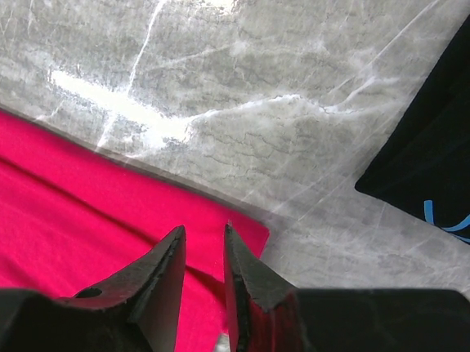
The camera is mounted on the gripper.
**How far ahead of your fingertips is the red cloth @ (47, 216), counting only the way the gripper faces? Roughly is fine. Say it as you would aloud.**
five centimetres

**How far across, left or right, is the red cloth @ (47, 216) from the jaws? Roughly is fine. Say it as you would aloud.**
twelve centimetres left

